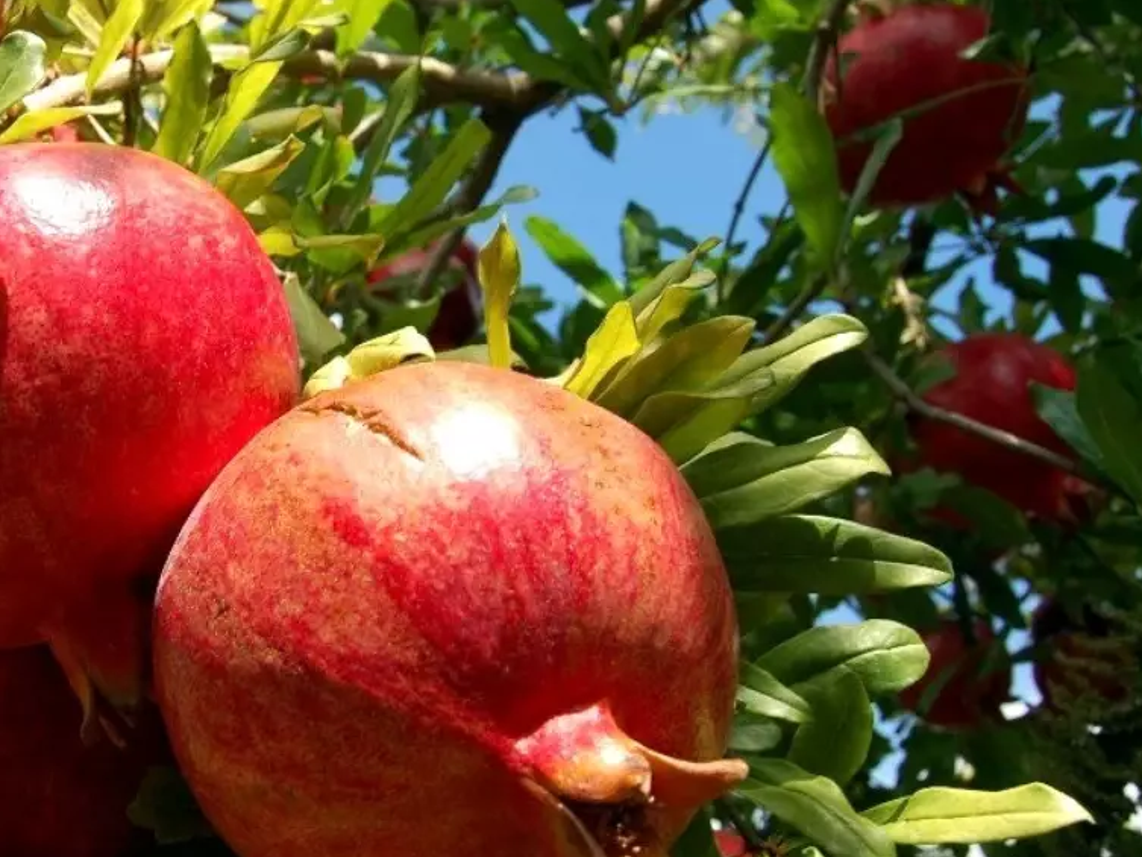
If I'm looking through this camera, how far away is the ripe red pomegranate near (449, 656), in cm?
Answer:
around 39.9 cm
